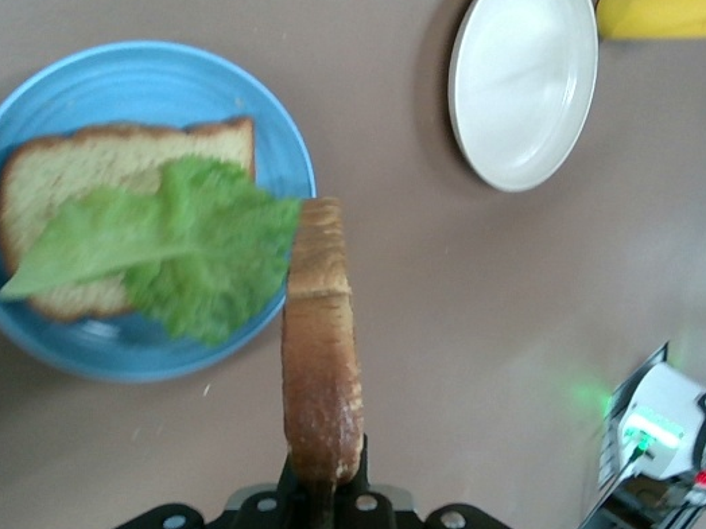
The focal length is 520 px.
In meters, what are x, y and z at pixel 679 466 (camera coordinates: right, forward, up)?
(0.558, 0.874, -0.345)

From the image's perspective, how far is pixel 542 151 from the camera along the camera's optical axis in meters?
0.53

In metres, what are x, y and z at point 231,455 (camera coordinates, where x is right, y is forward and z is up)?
(-0.099, 0.422, -0.155)

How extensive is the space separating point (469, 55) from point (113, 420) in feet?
1.30

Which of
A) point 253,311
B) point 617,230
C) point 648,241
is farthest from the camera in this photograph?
point 648,241

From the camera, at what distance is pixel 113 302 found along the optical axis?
0.31 m

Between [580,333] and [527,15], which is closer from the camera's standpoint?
[527,15]

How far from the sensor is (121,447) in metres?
0.36

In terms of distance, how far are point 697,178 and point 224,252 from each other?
32.39 inches

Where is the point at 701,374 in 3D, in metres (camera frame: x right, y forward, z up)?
(0.794, 1.167, -0.252)

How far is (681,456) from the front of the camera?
0.86 m

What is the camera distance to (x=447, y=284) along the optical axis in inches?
20.71

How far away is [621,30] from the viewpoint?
0.53 m

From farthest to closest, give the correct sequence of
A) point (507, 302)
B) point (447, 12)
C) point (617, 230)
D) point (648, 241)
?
1. point (648, 241)
2. point (617, 230)
3. point (507, 302)
4. point (447, 12)

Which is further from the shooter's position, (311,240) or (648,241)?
(648,241)

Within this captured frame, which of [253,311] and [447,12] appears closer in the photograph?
[253,311]

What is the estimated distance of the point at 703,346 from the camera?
3.652 ft

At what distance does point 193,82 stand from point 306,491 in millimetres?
265

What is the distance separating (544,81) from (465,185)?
133 millimetres

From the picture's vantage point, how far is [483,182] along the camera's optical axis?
0.51m

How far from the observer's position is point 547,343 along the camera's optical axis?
686 mm

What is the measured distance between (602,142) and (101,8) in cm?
55.5

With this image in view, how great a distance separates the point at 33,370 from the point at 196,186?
0.15 metres
